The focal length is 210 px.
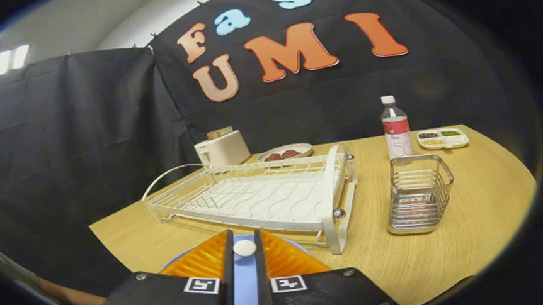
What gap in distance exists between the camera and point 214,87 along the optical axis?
91.8cm

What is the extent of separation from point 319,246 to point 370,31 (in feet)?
2.473

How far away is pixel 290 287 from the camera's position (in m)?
0.065

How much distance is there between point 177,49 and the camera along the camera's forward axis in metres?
0.914

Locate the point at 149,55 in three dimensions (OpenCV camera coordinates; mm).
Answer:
(-728, -730, 997)

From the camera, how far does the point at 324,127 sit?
0.772 metres

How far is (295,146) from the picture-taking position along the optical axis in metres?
0.776

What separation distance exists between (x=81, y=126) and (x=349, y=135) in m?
1.228

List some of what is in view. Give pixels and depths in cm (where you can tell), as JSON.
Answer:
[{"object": "divided tray", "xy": [443, 138]}, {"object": "white wire dish rack", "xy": [267, 194]}, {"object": "bottle", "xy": [396, 127], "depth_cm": 38.9}, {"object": "metal wire basket", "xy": [417, 194]}, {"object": "blue plate", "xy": [245, 299]}, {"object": "white toaster", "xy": [221, 148], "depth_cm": 71.9}]

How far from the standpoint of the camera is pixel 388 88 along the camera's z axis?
60.4cm

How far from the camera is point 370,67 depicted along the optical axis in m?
0.602

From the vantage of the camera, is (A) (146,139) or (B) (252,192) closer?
(B) (252,192)

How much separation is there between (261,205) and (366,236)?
0.780 feet

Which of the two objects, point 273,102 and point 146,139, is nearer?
point 273,102

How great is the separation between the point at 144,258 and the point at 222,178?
41.3 cm

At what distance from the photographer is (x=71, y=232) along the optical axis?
576mm

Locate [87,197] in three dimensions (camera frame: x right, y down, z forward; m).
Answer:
(-0.892, 0.248, 0.694)
